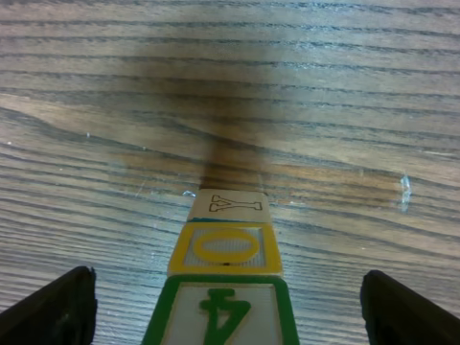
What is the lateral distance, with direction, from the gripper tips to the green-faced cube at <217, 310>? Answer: 0.4 cm to the left.
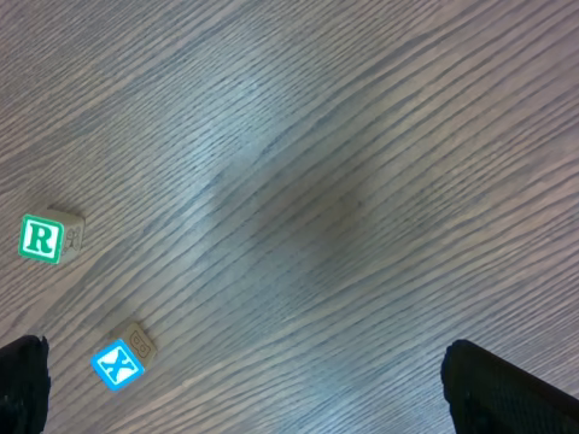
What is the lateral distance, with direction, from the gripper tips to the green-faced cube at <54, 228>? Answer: 13.9 cm to the left.
